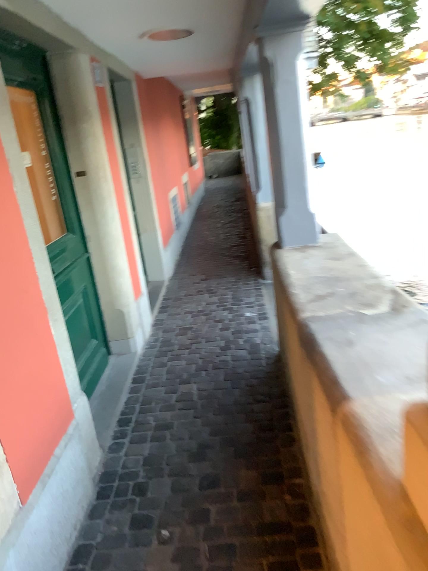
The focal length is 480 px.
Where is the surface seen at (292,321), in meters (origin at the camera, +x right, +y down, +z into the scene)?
(0.30, 0.16, 1.81)

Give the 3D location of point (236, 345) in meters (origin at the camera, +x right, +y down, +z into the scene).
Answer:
(0.16, 0.45, 3.24)

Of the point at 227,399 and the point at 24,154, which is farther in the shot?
the point at 227,399

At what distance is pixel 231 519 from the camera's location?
1.78m

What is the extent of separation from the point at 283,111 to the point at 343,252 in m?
0.79

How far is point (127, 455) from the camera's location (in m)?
2.25

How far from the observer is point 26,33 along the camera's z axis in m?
2.37

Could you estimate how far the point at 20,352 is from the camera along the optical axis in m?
1.58

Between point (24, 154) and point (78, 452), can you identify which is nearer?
point (24, 154)

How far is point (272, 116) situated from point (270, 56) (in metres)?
0.29

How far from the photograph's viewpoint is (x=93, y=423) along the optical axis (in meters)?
2.43

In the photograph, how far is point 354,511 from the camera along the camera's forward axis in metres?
1.10

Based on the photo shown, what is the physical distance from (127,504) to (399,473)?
4.47 ft

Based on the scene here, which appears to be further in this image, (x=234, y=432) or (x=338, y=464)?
(x=234, y=432)

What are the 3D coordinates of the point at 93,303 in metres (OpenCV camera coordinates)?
(-0.77, 0.16, 3.09)

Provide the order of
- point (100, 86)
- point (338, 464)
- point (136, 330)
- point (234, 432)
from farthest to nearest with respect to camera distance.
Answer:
point (136, 330) → point (100, 86) → point (234, 432) → point (338, 464)

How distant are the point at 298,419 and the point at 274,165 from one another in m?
1.30

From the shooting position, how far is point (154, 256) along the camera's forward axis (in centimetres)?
476

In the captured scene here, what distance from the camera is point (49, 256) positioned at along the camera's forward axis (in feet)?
8.10

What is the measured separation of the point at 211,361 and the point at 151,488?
3.75 feet

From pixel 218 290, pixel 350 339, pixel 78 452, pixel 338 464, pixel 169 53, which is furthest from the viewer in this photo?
pixel 218 290

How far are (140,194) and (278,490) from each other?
3.27 m

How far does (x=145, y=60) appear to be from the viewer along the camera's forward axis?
3.97 metres
